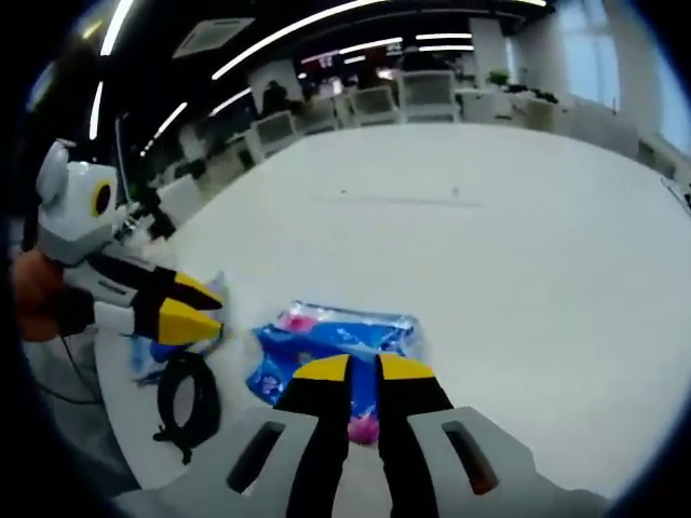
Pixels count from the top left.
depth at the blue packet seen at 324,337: 173 millimetres
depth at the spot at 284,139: 2124 millimetres
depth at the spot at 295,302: 236 millimetres
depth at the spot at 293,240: 328 millimetres
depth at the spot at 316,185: 467 millimetres
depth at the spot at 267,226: 384 millimetres
